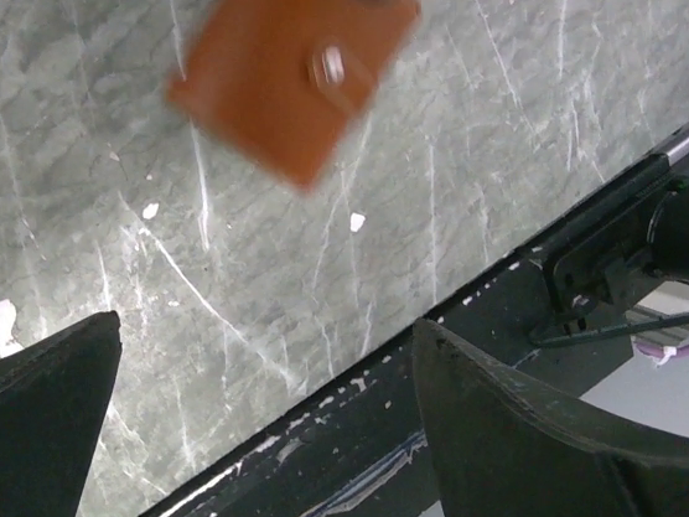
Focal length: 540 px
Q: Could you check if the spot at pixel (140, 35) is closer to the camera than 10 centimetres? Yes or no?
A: no
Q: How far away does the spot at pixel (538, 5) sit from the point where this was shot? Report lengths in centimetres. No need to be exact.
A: 31 centimetres
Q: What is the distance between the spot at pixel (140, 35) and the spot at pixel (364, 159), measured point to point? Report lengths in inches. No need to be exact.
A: 5 inches
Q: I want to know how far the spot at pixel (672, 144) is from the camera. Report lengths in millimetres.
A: 376 millimetres
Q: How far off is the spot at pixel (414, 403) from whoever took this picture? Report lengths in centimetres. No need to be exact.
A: 33 centimetres
